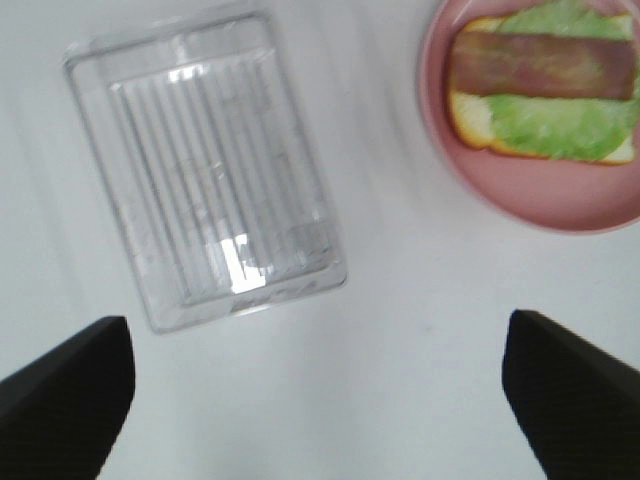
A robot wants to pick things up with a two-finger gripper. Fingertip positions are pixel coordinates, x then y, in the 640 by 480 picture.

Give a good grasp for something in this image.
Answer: [[93, 114], [121, 24]]

